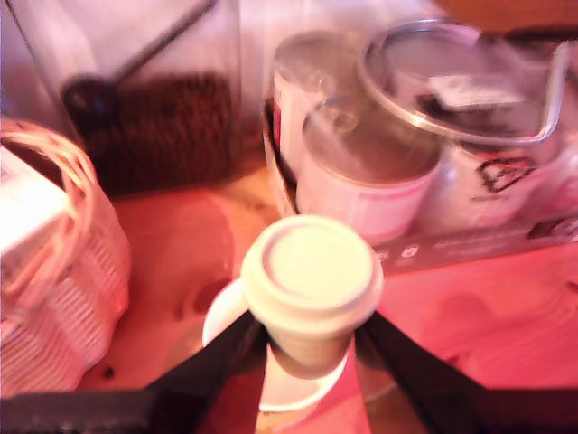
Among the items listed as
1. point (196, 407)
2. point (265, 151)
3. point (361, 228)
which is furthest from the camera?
point (265, 151)

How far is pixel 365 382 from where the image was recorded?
0.11 meters

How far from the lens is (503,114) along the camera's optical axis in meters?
0.31

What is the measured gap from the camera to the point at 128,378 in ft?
0.94

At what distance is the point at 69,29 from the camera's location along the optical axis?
1.161 ft

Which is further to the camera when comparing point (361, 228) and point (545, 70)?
point (545, 70)

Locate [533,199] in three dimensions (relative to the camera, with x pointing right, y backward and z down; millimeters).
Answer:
(194, -329, -17)

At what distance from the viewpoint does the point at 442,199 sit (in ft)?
1.03

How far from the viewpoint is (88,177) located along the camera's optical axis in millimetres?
251

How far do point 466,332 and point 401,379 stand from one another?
279mm

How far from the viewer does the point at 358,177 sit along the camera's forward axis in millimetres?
264

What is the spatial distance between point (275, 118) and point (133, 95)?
0.13 m

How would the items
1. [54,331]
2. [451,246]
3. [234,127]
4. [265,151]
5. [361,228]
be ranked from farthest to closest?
[265,151] > [234,127] > [451,246] > [361,228] > [54,331]

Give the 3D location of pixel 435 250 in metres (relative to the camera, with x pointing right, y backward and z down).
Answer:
(0.120, -0.340, 0.025)

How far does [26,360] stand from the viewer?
0.21 meters

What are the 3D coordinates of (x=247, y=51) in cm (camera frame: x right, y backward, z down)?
(-4.6, -42.5, -17.6)

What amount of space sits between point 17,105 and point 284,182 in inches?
9.98

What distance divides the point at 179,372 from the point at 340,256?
0.155 ft

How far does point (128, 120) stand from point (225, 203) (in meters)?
0.11

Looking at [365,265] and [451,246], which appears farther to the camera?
[451,246]

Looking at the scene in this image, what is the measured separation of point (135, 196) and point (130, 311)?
123 mm

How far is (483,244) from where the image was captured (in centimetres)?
35.1

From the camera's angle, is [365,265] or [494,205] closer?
[365,265]
